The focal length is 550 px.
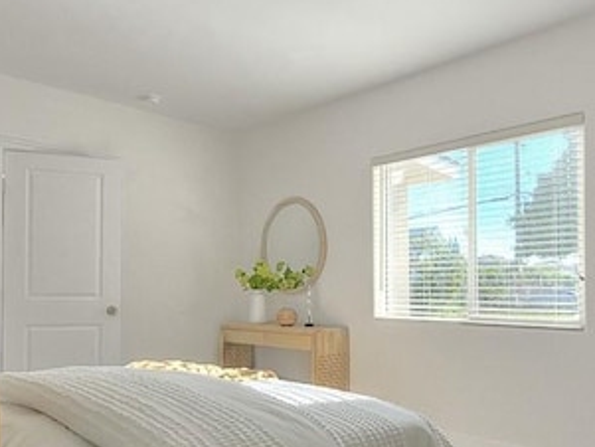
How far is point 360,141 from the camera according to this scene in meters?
3.98

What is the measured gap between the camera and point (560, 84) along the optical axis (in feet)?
9.66

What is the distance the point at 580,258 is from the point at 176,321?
304 centimetres

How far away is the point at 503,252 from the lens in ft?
10.3

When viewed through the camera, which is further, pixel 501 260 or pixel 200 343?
pixel 200 343

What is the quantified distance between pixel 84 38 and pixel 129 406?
2440 mm

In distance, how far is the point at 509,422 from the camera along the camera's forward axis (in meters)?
2.96

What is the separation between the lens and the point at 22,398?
178 centimetres

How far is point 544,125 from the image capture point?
2.99 m

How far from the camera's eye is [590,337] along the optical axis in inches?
106

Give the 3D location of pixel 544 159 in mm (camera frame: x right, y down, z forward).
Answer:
(1381, -345, 3023)

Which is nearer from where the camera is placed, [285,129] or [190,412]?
[190,412]

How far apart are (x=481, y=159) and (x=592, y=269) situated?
948 mm

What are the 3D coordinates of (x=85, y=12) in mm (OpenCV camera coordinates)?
(-1052, -1036, 2949)

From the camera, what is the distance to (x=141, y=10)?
114 inches

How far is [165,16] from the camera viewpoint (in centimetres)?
296

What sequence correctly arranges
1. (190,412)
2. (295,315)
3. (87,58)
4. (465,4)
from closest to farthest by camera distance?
(190,412), (465,4), (87,58), (295,315)

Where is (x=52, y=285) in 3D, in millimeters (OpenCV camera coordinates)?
(-1679, 450, 3833)

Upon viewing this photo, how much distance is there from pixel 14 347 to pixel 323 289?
2149mm

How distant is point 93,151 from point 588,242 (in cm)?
336

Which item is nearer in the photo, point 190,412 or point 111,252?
point 190,412

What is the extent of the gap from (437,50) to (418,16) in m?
0.43

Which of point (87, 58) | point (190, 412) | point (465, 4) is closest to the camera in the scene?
point (190, 412)
